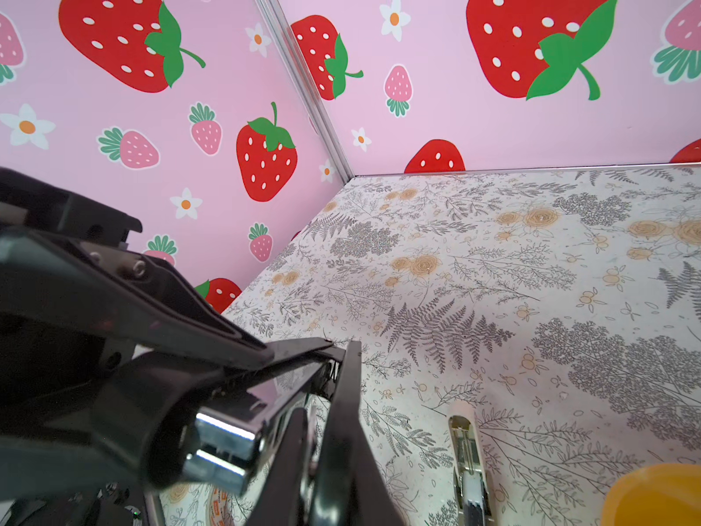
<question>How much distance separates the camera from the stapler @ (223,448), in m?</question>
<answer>In this image, the depth of the stapler @ (223,448) is roughly 0.078 metres.</answer>
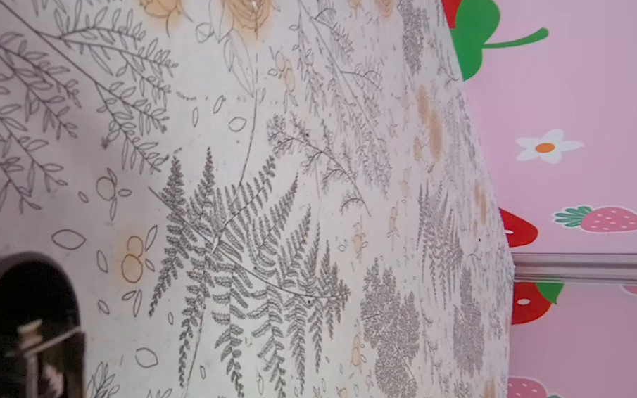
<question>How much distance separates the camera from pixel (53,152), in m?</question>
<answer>In this image, the depth of pixel (53,152) is roughly 0.109 metres.</answer>
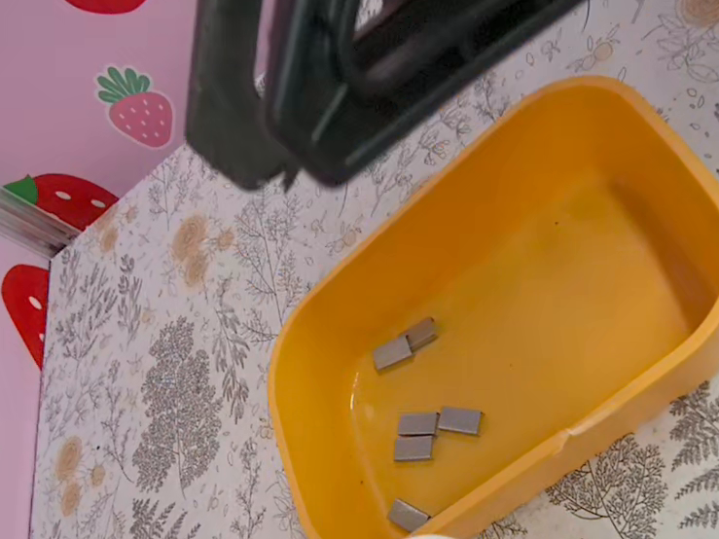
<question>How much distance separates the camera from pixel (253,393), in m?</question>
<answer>In this image, the depth of pixel (253,393) is roughly 0.495 metres.</answer>
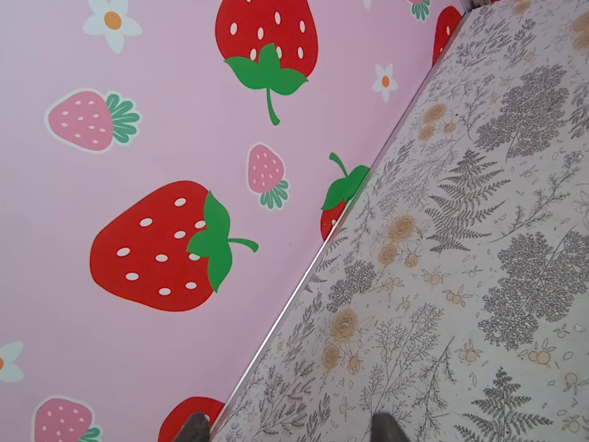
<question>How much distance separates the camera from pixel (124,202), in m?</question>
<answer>In this image, the depth of pixel (124,202) is roughly 0.476 metres.</answer>
